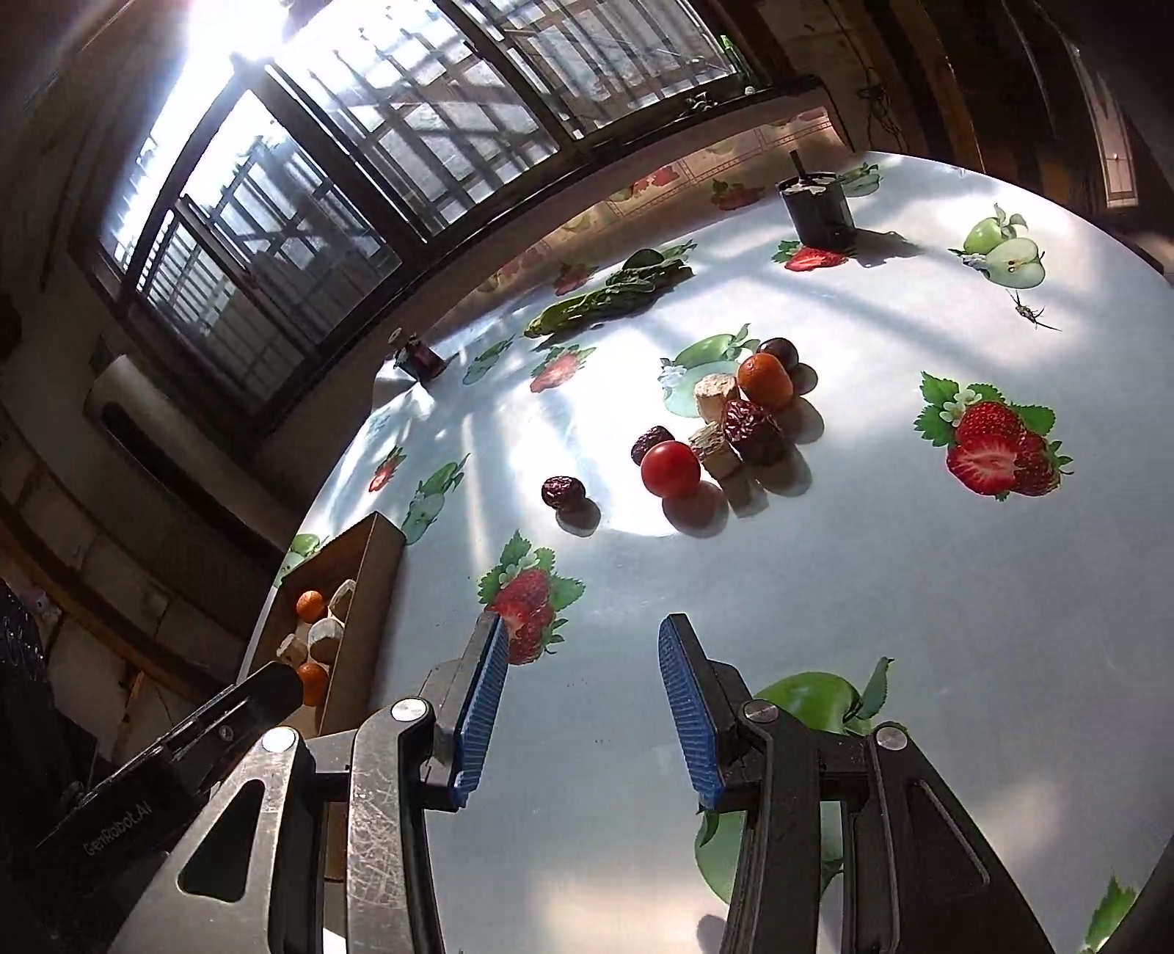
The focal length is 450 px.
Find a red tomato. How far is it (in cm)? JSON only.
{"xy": [670, 472], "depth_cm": 21.8}
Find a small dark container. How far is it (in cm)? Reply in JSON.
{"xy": [821, 213], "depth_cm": 28.2}
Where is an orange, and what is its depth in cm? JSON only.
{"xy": [764, 379], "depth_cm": 21.7}
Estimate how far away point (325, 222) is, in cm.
118.1
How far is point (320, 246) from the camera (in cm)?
125.3
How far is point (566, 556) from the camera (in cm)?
25.6
